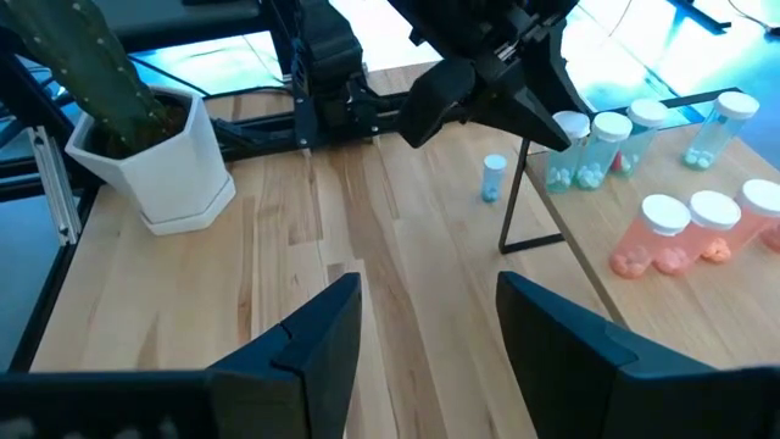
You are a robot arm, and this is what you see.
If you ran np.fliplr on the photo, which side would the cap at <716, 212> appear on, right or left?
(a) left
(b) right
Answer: (a)
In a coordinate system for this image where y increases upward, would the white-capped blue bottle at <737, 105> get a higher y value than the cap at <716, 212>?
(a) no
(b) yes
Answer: (b)
